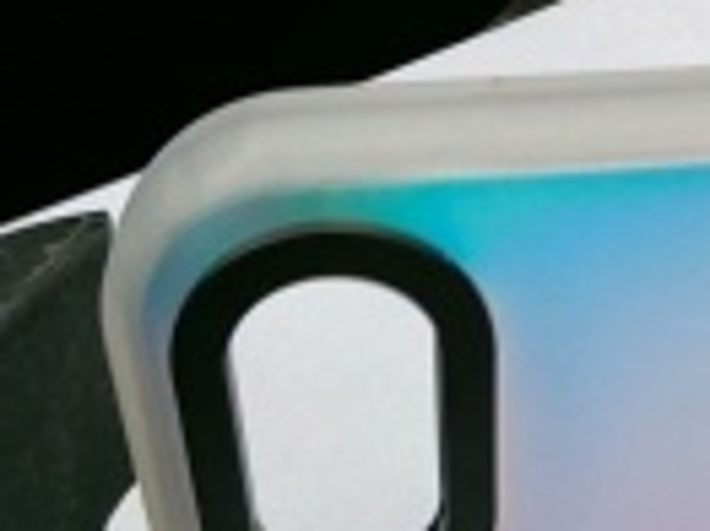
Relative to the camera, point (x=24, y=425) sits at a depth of 3 in.
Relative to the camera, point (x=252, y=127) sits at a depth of 3 in.
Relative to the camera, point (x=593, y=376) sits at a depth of 3 in.
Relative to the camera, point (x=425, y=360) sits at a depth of 13 in.
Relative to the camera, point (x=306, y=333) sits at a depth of 14 in.
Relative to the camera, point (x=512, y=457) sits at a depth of 3 in.
